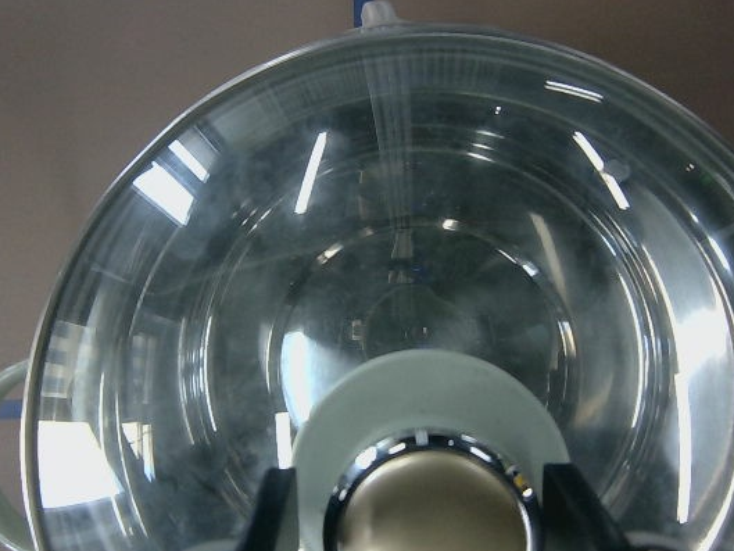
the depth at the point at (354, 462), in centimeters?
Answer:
approximately 13.9 centimeters
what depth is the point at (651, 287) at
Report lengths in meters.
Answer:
approximately 0.230 meters
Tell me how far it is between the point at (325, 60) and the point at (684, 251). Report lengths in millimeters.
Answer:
approximately 128 millimeters
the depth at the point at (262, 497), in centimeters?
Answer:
approximately 13.8 centimeters
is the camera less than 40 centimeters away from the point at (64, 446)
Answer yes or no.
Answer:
yes
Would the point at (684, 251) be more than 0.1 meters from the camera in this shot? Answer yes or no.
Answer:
yes
